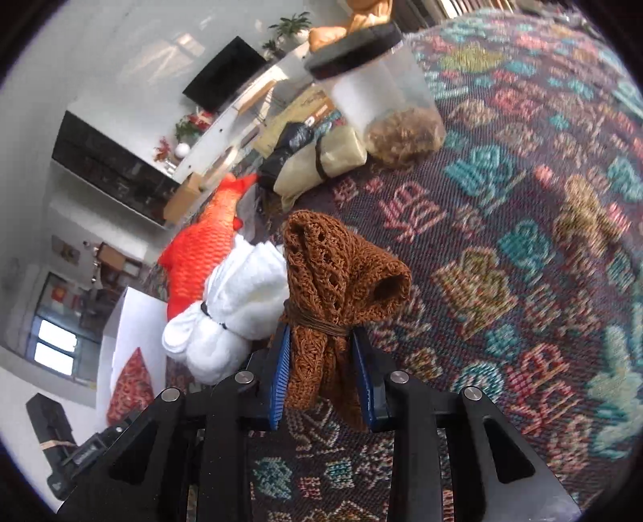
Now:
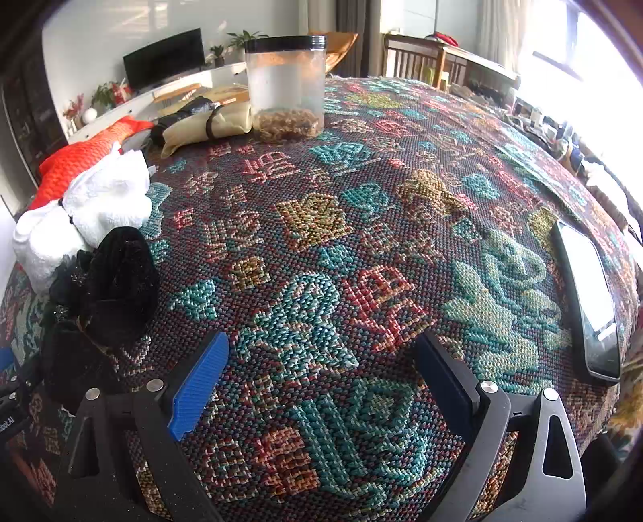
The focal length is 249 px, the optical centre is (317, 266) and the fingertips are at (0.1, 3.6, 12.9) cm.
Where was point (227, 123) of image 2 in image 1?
[341, 163]
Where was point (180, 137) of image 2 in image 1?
[295, 190]
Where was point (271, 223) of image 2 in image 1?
[435, 302]
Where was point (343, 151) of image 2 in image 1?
[483, 169]
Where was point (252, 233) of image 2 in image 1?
[417, 317]
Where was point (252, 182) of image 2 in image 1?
[400, 242]
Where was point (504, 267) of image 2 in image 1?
out of view
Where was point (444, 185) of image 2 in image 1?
[596, 198]
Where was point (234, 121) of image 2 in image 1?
[347, 158]
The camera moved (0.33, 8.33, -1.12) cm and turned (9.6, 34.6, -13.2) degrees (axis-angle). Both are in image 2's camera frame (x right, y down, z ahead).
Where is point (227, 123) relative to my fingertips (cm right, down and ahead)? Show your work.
Match in image 1: (341, 163)
Lens distortion: too large to triangulate
Estimated depth ≈ 22.3 cm
Right of the camera ≈ -9.7 cm
Down from the camera ≈ -15.4 cm
Offset = (right, down, depth) - fingertips = (-9.7, -15.4, 22.3) - (0.1, 3.6, 12.9) = (-9.8, -19.0, 9.4) cm
Between the fingers? no
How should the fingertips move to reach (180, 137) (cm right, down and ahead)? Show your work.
Match in image 1: (295, 190)
Lens distortion: too large to triangulate
Estimated depth ≈ 22.5 cm
Right of the camera ≈ -15.8 cm
Down from the camera ≈ -14.7 cm
Offset = (right, down, depth) - fingertips = (-15.8, -14.7, 22.5) - (0.1, 3.6, 12.9) = (-15.9, -18.3, 9.6) cm
Between the fingers? no
